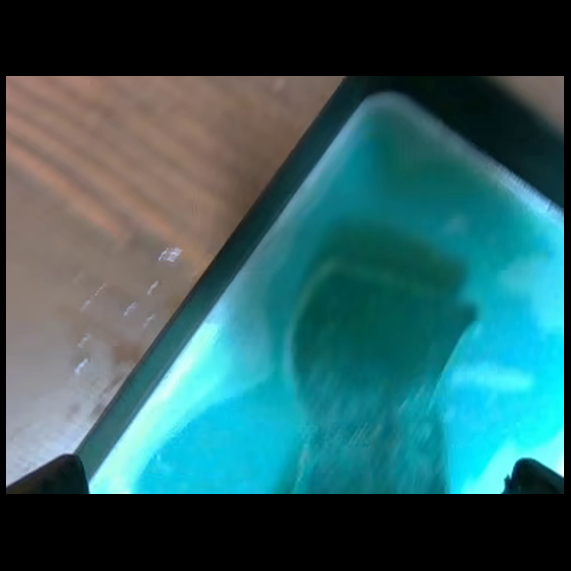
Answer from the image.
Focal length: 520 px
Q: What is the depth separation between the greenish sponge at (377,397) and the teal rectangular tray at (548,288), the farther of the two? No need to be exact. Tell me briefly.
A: 4 cm, approximately.
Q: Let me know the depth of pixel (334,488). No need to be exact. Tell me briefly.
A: 19 cm from the camera.
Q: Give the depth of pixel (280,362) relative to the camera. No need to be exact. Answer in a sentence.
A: I'd say 22 cm.
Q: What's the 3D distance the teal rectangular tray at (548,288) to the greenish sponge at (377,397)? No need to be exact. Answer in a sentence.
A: That's roughly 10 cm.
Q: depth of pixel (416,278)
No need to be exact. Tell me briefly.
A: 23 cm or so.
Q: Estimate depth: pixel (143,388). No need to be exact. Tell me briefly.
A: Somewhere near 21 cm.
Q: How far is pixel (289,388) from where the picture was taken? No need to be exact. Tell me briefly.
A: 22 cm or so.
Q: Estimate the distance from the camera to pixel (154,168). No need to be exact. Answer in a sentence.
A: The camera is 23 cm from pixel (154,168).
